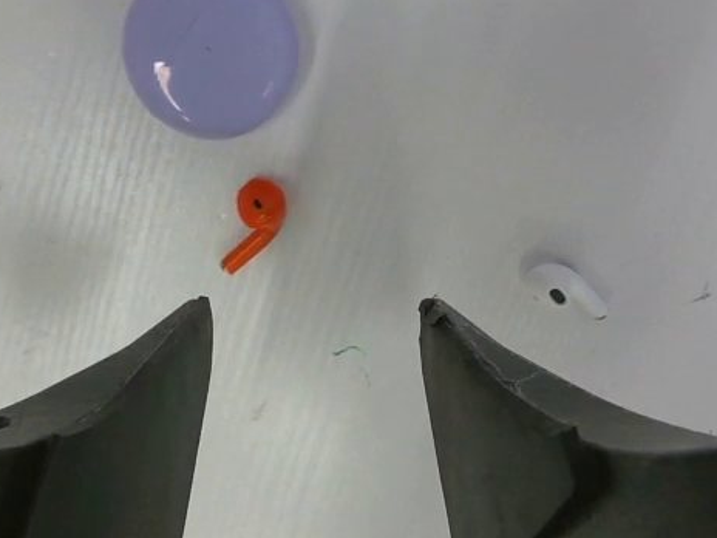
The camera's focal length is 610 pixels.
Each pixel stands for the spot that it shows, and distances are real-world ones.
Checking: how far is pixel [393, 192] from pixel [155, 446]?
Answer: 11.9 cm
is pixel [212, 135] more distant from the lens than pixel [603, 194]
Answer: No
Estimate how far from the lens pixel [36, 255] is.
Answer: 18.6 cm
